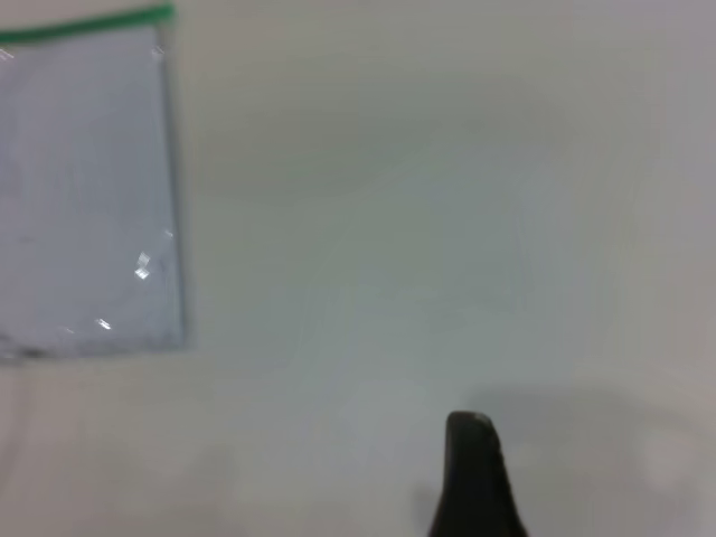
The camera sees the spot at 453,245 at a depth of 43 cm.
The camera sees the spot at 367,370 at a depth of 42 cm.
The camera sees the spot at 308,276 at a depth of 44 cm.
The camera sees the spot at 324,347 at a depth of 43 cm.
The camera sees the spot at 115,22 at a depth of 48 cm.
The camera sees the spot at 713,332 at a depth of 41 cm.
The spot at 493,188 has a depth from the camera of 44 cm.
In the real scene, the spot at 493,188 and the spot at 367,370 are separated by 14 cm, point to point.
